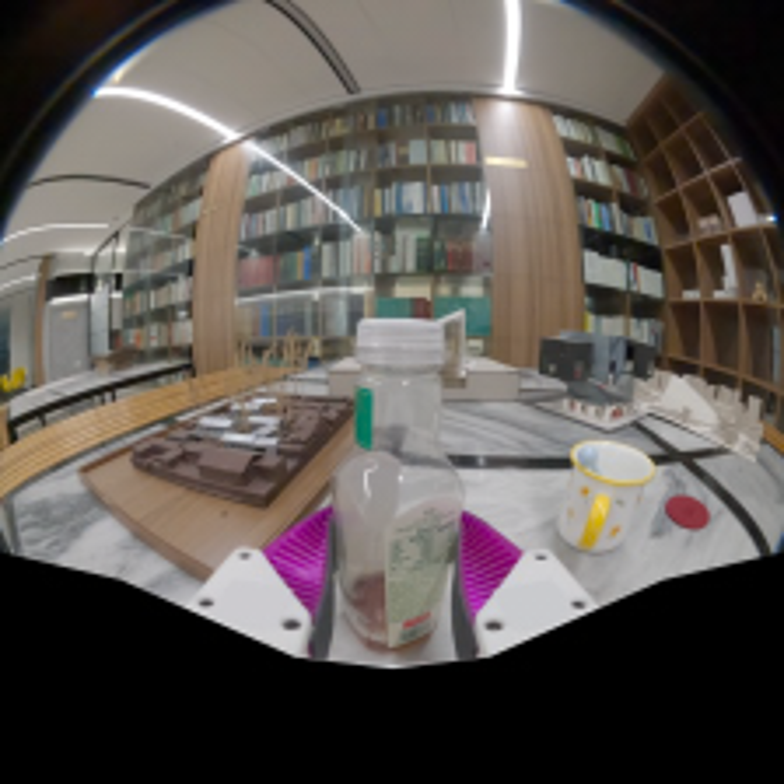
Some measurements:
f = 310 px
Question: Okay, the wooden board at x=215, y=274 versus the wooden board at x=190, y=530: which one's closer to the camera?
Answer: the wooden board at x=190, y=530

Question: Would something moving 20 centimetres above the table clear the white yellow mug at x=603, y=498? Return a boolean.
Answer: true

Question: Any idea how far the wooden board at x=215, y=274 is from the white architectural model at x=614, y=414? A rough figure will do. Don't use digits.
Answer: three hundred twenty-nine centimetres

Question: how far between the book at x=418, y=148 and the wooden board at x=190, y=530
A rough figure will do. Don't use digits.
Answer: two hundred eighty centimetres

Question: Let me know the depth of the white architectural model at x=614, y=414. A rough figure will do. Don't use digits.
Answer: sixty centimetres

